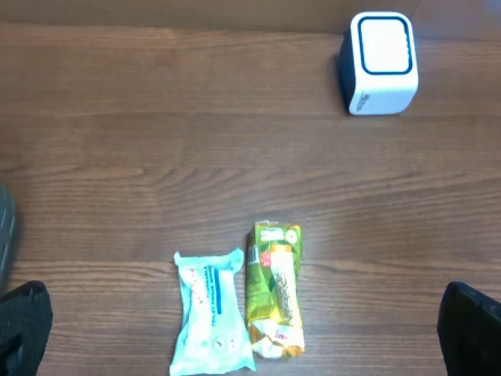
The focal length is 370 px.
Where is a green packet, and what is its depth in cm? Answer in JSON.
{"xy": [276, 238], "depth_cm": 39.9}
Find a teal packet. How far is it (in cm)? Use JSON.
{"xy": [212, 352], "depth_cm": 36.6}
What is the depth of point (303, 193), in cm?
47.7
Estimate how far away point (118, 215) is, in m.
0.447
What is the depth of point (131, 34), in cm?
57.5
